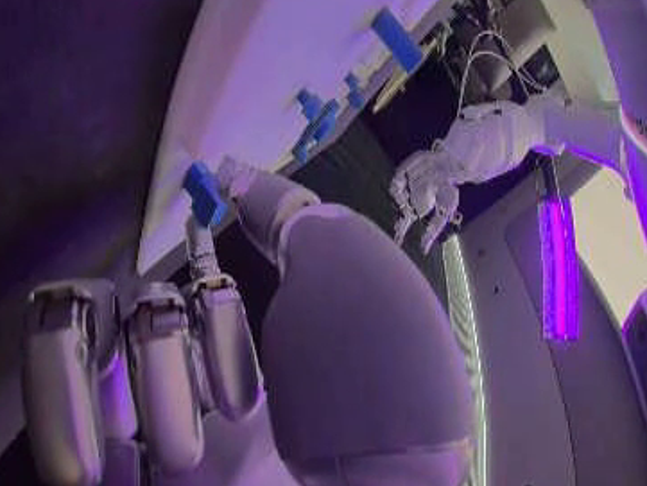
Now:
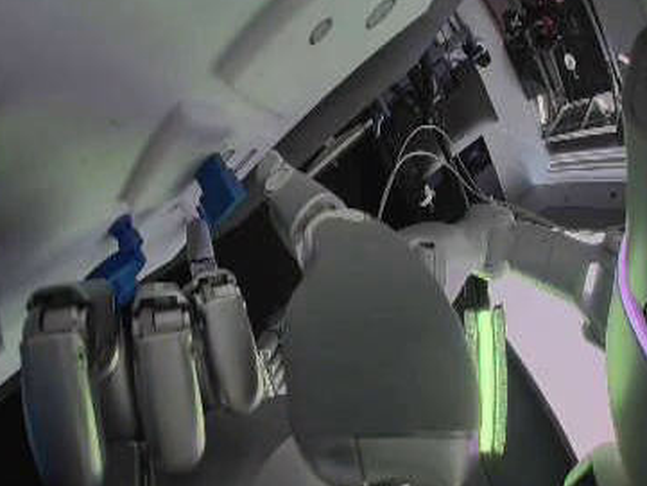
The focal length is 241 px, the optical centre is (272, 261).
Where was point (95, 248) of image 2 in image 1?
[336, 85]
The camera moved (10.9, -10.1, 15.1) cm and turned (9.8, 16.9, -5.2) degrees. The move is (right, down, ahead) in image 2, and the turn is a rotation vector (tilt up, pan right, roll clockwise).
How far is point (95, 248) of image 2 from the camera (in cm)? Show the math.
Match in image 1: (336, 85)
Lens distortion: too large to triangulate
Depth by eye: about 11.6 cm
